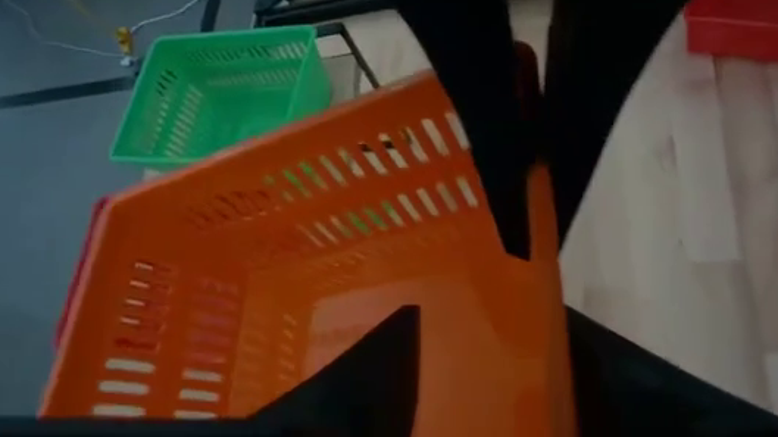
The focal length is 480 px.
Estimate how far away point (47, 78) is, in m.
2.038
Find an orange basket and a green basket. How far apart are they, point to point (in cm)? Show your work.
Orange basket: at (259, 253), depth: about 22.8 cm
Green basket: at (236, 83), depth: about 41.3 cm
Gap in the image plane: about 17.4 cm
Depth gap = 41.3 - 22.8 = 18.5 cm
Distance = sqrt(gap in the image plane^2 + depth gap^2) = sqrt(17.4^2 + 18.5^2) = 25.4 cm
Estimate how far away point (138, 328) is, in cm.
19.2
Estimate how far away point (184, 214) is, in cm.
20.5
